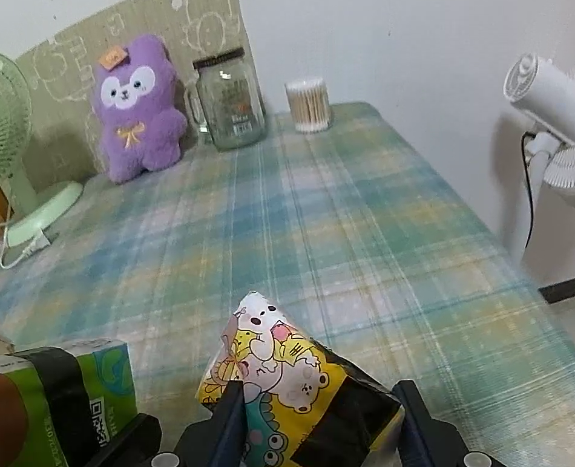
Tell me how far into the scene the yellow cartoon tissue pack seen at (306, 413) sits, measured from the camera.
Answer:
The depth is 98 millimeters.
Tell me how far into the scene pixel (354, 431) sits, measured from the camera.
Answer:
The depth is 89 millimeters.
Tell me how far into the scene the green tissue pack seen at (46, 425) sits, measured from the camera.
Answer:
The depth is 86 millimeters.
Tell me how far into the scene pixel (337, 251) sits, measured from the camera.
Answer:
The depth is 287 millimeters.
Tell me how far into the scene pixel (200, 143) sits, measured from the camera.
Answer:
The depth is 601 millimeters.
